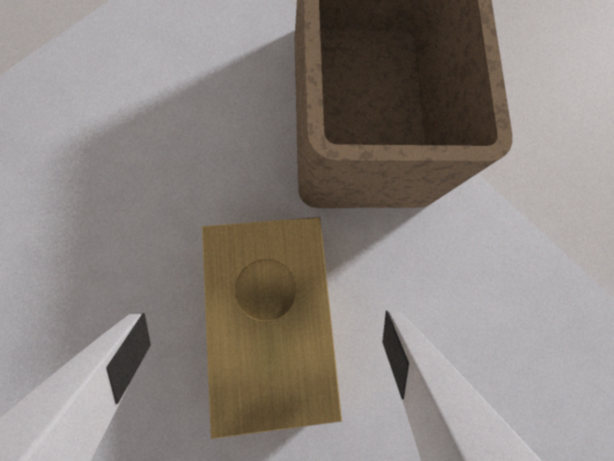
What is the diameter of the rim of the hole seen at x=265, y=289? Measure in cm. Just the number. 2.3
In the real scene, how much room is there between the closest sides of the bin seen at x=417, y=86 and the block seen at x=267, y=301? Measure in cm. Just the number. 1.0
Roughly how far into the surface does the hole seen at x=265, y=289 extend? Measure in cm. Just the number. 0.3
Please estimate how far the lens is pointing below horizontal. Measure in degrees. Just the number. 78
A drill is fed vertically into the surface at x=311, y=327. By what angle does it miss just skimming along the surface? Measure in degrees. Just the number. 90
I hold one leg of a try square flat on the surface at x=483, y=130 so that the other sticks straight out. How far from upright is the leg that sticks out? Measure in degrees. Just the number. 90
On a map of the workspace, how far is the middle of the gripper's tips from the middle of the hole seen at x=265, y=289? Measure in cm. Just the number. 1.3
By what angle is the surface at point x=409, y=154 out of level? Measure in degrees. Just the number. 0
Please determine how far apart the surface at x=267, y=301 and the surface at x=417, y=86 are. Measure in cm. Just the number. 13.1
